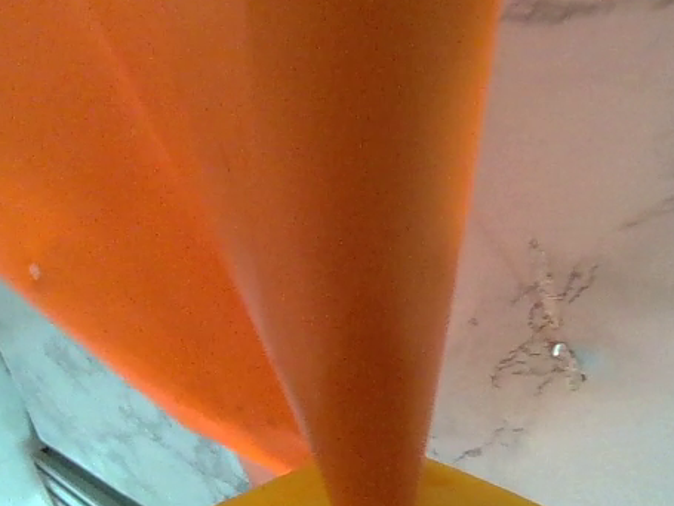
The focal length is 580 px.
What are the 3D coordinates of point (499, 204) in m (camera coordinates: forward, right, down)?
(0.121, 0.034, -0.010)

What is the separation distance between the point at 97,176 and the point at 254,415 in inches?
2.91

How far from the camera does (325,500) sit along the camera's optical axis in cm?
7.3

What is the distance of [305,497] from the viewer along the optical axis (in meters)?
0.074

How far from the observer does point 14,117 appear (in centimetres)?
15.8

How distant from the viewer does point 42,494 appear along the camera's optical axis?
0.660 metres

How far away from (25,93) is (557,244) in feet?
0.451

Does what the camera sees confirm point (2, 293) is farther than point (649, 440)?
Yes

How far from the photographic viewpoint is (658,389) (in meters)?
0.110

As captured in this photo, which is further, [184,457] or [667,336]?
[184,457]

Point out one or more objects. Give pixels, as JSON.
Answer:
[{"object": "orange paper", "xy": [351, 191]}]

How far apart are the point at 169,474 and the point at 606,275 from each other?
306mm

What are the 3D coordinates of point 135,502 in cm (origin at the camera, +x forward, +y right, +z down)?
(43.2, -14.6, 18.2)

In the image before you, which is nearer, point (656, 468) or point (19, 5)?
point (656, 468)

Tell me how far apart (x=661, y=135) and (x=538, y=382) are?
0.062 meters

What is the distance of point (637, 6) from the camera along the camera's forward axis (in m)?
0.090

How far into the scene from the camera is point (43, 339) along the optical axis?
1.431 feet

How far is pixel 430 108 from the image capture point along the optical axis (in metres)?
0.117
